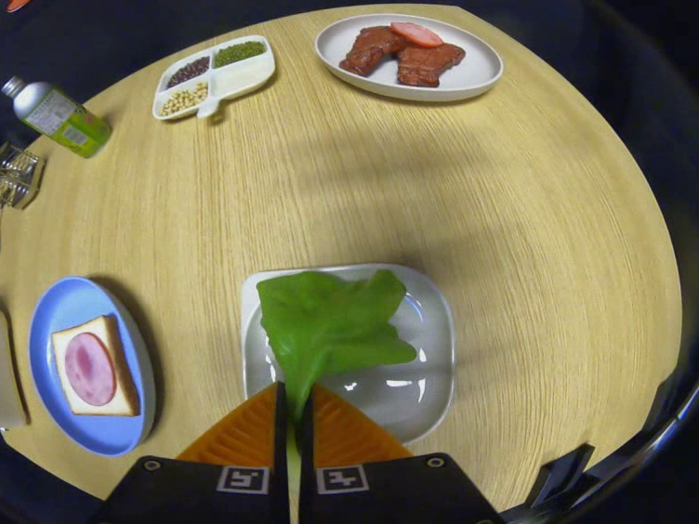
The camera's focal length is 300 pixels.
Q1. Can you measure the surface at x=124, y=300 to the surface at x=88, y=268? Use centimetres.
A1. 7.7

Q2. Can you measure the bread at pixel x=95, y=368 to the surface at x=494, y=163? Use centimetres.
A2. 39.9

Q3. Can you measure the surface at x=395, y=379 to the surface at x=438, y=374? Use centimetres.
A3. 2.9

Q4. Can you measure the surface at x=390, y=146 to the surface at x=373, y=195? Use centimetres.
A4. 5.6

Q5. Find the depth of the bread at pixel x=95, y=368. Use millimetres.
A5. 183

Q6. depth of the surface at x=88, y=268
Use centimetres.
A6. 23.7

